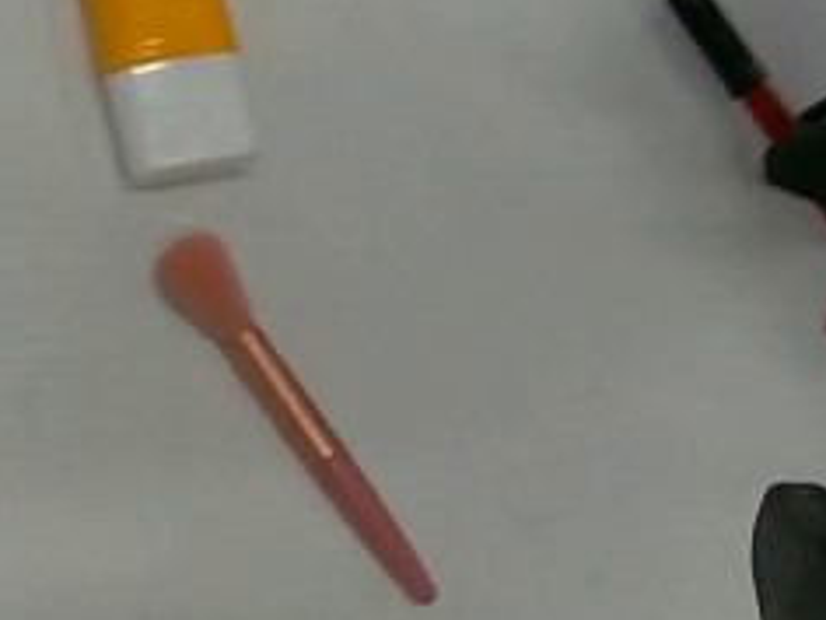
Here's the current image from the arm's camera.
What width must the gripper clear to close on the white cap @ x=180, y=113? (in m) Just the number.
0.033
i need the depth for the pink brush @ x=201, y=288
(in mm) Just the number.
345
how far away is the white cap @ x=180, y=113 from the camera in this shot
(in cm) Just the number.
33.7
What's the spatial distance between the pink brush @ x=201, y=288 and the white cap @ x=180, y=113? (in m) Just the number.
0.044
